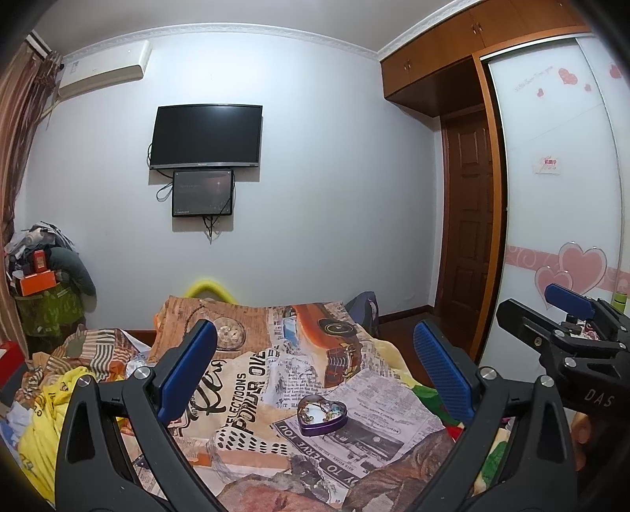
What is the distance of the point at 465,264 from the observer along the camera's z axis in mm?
1871

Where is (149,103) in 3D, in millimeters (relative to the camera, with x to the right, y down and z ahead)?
(-1151, -1036, 1129)

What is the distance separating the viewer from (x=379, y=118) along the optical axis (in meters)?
1.786

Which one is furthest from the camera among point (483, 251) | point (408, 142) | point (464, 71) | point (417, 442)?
point (408, 142)

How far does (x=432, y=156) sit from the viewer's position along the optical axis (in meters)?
2.063

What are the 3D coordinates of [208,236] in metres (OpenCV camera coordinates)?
(-0.698, -0.116, 1.461)

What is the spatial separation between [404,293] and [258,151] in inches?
69.18

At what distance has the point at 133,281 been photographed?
129.2 centimetres

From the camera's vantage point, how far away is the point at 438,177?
6.884ft

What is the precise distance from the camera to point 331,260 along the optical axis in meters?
1.811

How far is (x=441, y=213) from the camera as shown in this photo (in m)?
2.116

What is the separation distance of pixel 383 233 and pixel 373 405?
165.4cm

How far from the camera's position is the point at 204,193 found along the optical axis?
134.2cm

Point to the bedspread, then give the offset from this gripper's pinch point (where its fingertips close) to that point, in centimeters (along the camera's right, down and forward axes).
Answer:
[252, 378], offset (-15.2, 26.5, 38.4)

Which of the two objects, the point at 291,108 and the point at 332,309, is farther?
the point at 291,108

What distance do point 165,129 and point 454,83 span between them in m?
2.044

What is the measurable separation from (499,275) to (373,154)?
1.313 meters

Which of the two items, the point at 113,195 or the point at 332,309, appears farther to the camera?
the point at 113,195
